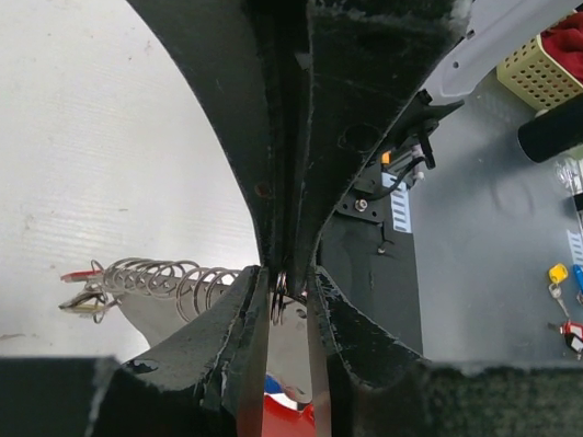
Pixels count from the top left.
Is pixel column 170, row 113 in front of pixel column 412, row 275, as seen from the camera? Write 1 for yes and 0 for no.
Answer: 1
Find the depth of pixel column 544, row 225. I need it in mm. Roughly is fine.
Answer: 717 mm.
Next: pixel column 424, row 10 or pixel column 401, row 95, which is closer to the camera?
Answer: Pixel column 424, row 10 is nearer the lens.
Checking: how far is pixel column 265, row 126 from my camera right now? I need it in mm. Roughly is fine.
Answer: Roughly 107 mm.
